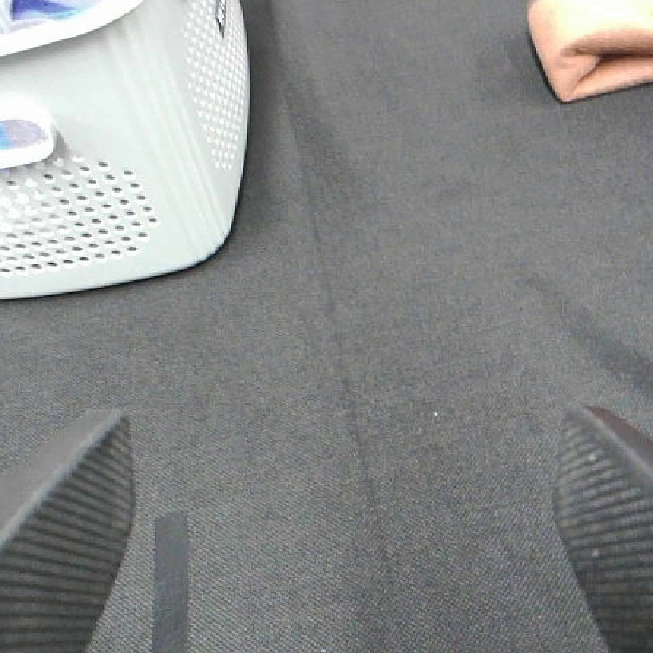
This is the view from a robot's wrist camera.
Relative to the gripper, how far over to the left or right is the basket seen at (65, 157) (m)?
Probably 0.144 m to the left.
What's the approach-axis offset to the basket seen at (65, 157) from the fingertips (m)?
Roughly 0.282 m ahead of the tips.
